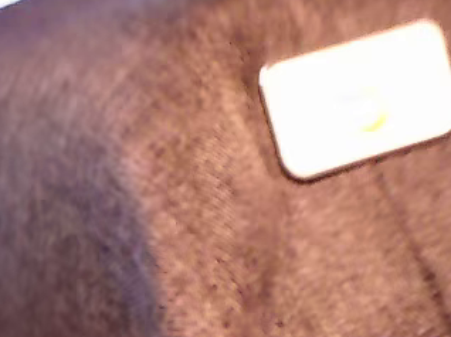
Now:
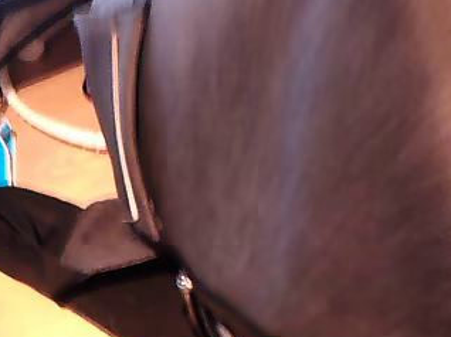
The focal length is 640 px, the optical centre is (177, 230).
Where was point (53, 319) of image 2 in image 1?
out of view
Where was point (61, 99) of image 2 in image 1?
out of view
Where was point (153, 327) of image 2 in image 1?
out of view
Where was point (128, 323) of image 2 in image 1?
out of view
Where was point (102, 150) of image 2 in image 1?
out of view
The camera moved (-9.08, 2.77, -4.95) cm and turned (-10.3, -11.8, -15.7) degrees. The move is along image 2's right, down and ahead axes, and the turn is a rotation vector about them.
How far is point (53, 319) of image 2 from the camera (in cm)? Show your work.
Same point in image 1: out of view, so can't triangulate
Estimated depth ≈ 42.3 cm
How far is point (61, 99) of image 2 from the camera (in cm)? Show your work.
Same point in image 1: out of view, so can't triangulate
Estimated depth ≈ 54.3 cm
